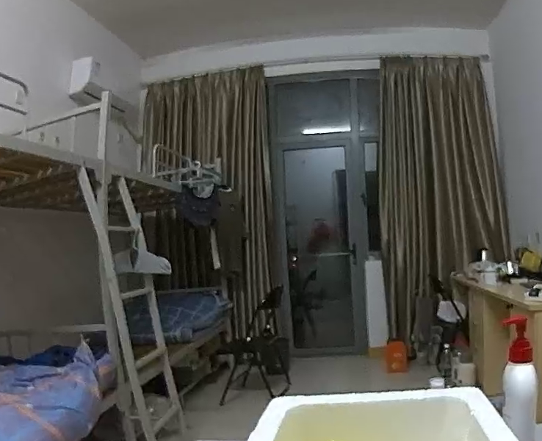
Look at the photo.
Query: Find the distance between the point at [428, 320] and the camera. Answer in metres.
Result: 3.393 m or so.
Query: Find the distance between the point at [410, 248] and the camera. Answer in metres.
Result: 3.802 m or so.
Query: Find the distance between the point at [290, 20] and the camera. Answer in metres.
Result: 4.027 m or so.
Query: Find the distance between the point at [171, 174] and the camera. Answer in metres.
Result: 3.473 m or so.
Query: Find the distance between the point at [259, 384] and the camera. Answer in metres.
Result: 3.342 m or so.
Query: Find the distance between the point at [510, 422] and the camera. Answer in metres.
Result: 0.404 m or so.
